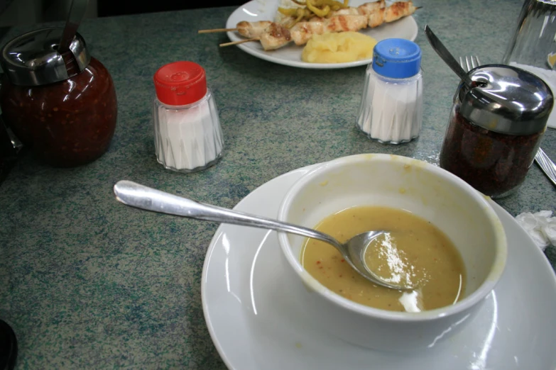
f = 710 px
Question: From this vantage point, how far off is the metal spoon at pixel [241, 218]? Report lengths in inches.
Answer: 15in

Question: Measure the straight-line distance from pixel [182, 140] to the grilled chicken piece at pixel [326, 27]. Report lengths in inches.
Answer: 10in

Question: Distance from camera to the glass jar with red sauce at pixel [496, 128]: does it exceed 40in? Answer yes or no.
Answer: No

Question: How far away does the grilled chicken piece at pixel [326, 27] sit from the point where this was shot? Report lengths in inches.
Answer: 28in

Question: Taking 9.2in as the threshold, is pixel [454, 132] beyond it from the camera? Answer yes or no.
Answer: Yes

